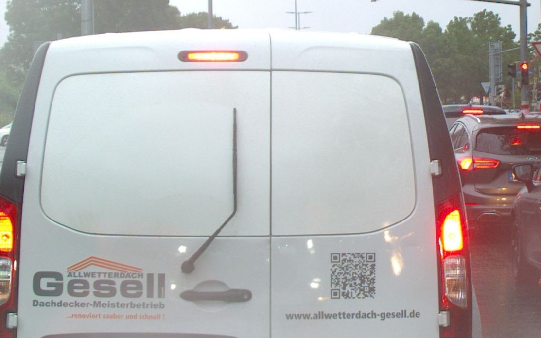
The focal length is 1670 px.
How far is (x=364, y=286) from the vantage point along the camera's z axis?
18.0 feet

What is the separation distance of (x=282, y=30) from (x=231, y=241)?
2.34 ft

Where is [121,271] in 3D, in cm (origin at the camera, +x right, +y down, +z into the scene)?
(-49, 34, 552)

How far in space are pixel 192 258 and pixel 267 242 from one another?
0.25m

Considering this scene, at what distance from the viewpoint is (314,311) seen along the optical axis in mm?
5514

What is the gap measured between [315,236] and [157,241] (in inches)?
20.5

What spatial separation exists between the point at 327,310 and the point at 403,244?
33 centimetres

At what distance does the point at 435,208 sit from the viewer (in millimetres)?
5536

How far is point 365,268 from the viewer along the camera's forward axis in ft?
18.0

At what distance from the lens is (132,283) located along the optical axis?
5.53 metres

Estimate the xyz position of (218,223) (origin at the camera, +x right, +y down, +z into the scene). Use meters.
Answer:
(-0.17, 0.18, 5.48)

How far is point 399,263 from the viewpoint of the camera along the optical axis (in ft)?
18.1

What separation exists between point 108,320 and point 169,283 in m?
0.23

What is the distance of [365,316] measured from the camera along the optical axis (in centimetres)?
550

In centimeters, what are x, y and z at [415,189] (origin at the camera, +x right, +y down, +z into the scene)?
(48, 7, 550)

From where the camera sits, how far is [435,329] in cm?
553

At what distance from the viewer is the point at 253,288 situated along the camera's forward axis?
5.51m

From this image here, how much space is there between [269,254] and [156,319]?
424 millimetres
